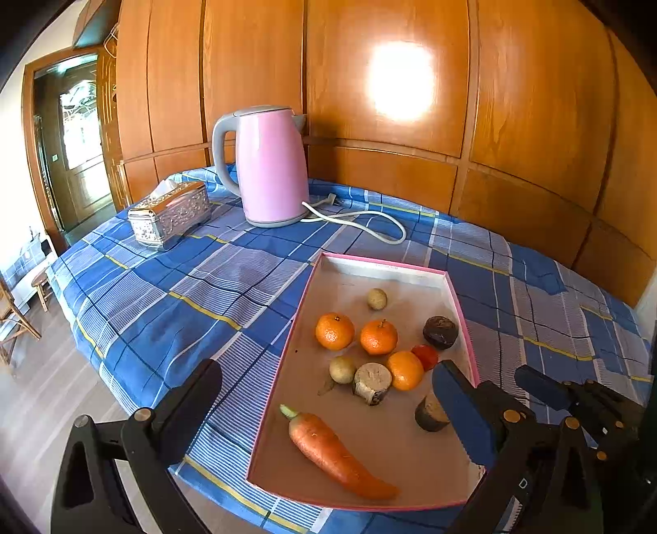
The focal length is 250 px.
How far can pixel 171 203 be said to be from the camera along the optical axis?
42.6 cm

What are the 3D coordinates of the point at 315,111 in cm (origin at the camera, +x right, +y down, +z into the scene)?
(-2.5, -42.7, 50.8)

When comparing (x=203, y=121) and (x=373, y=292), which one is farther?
(x=203, y=121)

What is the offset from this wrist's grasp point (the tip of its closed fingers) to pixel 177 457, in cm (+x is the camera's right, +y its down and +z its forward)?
(-5.0, 2.3, -7.1)

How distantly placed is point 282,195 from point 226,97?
0.449 m

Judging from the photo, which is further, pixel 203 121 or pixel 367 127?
pixel 203 121

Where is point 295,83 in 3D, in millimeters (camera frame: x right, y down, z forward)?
(-77, -507, 476)

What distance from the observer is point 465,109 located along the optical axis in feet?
1.224

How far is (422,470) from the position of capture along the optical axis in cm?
16.0

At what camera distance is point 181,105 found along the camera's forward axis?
0.607 m

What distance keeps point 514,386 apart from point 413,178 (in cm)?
47.6

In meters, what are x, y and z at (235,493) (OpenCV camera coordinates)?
(-0.075, 0.172, 0.146)

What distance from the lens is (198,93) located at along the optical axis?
0.562 meters

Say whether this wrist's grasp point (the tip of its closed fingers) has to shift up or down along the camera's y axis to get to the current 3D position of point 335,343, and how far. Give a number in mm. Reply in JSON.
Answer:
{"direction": "down", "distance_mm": 22}

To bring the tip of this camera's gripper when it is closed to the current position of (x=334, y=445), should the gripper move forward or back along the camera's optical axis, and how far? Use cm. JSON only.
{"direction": "forward", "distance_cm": 2.8}

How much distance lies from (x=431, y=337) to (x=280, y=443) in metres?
0.190

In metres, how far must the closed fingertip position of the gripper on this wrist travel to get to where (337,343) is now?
0.119

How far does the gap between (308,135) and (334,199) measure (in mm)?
182

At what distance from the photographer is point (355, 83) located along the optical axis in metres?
0.431

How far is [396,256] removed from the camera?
0.417 metres

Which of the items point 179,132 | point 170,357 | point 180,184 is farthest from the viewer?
point 179,132

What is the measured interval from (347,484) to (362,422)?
0.066m

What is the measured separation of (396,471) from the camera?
0.532 ft

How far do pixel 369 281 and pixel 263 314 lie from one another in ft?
0.504

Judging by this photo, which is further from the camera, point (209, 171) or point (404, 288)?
point (209, 171)

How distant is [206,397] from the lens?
3.43 inches

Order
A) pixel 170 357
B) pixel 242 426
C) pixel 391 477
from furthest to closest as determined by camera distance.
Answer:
pixel 170 357
pixel 242 426
pixel 391 477
